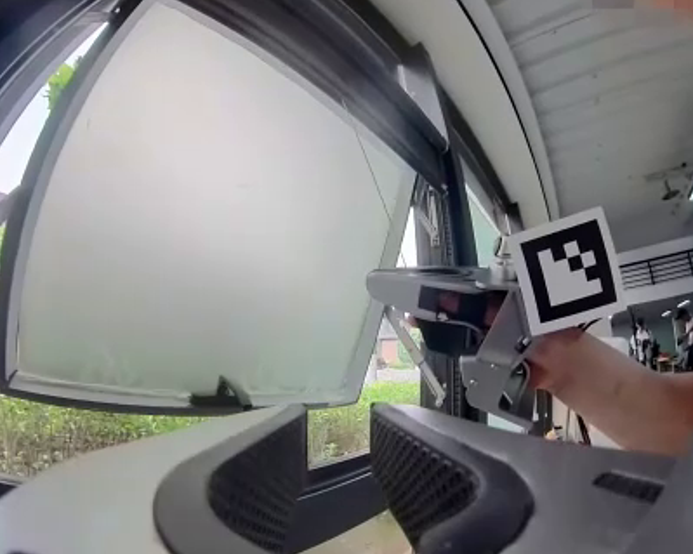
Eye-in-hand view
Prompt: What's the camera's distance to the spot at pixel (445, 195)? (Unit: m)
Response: I'd say 0.701 m.

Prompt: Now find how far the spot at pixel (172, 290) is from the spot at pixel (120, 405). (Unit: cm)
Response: It's about 22.4 cm.

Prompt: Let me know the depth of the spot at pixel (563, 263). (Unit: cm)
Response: I'd estimate 13.1 cm.

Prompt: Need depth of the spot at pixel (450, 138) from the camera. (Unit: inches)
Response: About 30.5 in.

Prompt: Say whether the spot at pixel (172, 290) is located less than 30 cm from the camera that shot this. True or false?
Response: false

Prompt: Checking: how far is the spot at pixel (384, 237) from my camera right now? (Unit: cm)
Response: 77.3 cm, roughly.

